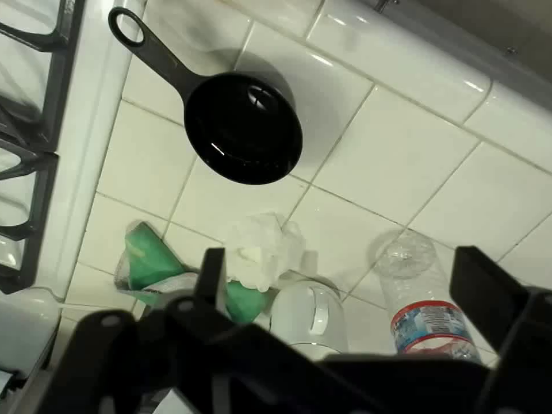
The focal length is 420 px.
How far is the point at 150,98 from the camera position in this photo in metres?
0.377

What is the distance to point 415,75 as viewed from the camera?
352 millimetres

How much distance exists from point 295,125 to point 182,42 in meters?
0.117

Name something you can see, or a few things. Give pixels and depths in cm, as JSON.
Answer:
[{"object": "green cloth", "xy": [150, 259], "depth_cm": 47.6}, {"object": "black pot", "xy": [244, 127], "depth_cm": 36.0}]

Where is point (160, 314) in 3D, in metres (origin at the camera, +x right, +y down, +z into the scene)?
(-0.032, 0.030, 0.117)

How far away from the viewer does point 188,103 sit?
328mm

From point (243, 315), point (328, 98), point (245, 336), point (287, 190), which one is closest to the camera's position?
point (245, 336)

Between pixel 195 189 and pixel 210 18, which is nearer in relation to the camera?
pixel 210 18

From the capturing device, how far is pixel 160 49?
30.7 centimetres

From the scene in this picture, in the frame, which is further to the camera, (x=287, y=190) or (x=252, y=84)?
(x=287, y=190)

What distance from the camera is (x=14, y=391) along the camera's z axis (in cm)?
50.3

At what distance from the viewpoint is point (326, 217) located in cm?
44.2

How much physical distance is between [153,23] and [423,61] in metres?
0.221

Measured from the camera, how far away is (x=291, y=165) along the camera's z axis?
355 millimetres

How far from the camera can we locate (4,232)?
463mm

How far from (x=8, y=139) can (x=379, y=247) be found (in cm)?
39.0

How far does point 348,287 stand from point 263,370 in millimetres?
425

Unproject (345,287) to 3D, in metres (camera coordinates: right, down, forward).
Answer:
(0.081, 0.094, 0.495)
